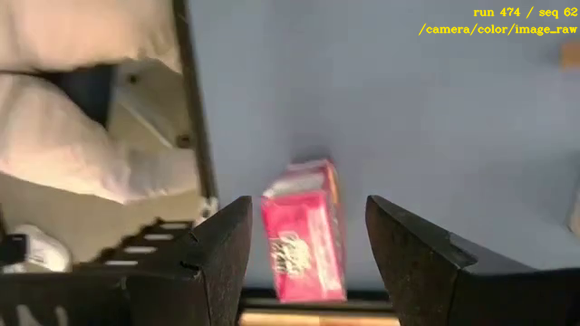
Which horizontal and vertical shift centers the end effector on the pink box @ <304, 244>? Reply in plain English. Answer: I'd say 0.1 centimetres to the left and 5.2 centimetres down.
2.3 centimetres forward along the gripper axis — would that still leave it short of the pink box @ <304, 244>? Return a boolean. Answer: true
